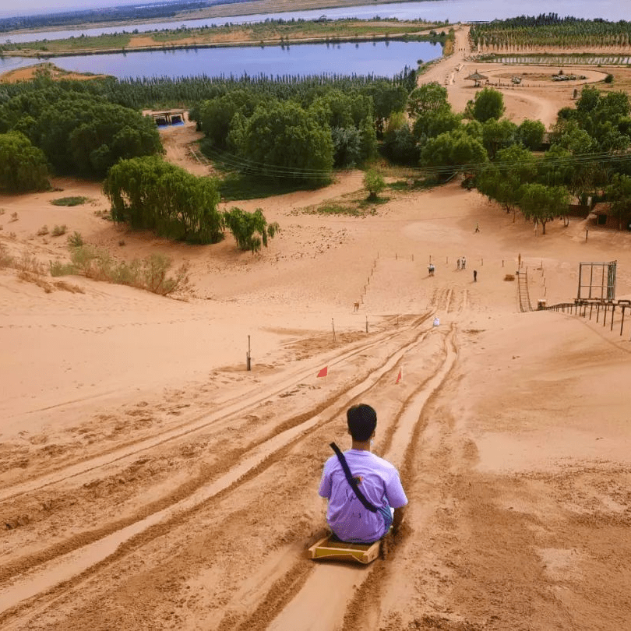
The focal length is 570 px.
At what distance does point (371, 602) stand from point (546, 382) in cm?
601

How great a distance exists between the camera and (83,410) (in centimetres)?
870

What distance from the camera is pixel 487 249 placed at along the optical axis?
2967 cm

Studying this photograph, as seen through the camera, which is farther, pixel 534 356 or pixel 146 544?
pixel 534 356

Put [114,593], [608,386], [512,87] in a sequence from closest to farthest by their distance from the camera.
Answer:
[114,593] → [608,386] → [512,87]

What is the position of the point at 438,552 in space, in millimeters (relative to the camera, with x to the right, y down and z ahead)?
(1051, 2032, 4863)

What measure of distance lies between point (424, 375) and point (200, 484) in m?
5.89

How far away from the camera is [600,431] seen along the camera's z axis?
696 cm

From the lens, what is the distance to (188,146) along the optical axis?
5584cm

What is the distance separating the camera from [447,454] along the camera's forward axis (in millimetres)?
7066

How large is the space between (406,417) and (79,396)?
5254mm

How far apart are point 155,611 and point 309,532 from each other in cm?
156

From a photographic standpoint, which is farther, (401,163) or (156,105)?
(156,105)

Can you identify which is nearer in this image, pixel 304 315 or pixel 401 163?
pixel 304 315

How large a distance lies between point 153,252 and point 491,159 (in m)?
27.4

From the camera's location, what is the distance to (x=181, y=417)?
28.3 ft

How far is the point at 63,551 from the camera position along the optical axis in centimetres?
536

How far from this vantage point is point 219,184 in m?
45.0

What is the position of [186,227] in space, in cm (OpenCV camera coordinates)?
(-766, -521, 3375)

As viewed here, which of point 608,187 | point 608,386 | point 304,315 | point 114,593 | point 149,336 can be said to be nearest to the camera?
point 114,593

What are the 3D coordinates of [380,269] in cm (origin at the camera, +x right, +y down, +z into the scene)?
(321, -229, 2800)

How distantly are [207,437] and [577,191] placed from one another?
3255 cm

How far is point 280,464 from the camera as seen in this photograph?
7.00 meters
